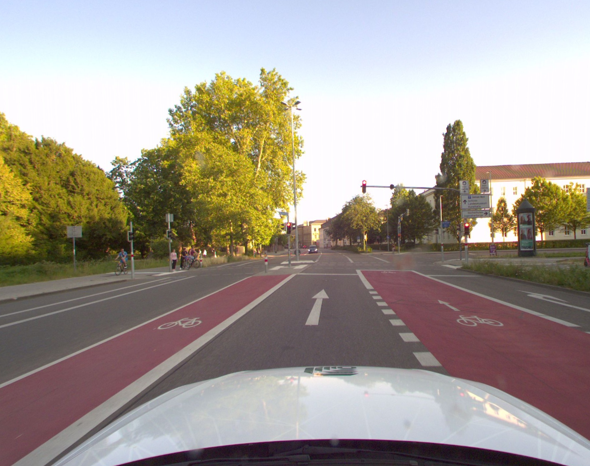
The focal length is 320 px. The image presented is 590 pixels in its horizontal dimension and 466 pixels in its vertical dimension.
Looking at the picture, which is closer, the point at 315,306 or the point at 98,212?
the point at 315,306

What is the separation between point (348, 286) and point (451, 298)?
12.8 ft

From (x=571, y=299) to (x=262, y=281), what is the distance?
10.8 meters

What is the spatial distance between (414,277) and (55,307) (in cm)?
1352

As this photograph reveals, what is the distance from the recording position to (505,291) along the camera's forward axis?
9753 millimetres

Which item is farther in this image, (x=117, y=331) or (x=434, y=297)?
(x=434, y=297)

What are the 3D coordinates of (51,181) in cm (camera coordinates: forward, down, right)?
(4201, -600, -2896)

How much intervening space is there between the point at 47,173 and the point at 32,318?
134 ft

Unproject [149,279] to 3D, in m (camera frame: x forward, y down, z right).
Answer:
(20.01, 2.80, -8.55)

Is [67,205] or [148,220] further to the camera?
[148,220]

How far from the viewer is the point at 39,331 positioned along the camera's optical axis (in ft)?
23.3

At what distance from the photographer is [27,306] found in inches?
456

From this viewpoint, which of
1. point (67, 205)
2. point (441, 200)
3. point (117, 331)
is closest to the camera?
point (117, 331)

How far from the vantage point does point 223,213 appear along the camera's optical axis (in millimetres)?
37822

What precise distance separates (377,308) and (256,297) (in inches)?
149

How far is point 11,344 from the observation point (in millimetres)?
6170

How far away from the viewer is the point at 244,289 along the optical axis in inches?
459

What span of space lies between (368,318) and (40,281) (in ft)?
68.2

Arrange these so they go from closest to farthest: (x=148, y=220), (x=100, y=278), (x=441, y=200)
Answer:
1. (x=100, y=278)
2. (x=441, y=200)
3. (x=148, y=220)

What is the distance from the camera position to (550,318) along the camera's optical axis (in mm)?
5942

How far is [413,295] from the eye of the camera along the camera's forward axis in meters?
9.25

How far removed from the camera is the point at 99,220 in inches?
1645

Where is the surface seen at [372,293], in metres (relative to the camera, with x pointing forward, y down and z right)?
(9.86, 1.89, 2.50)
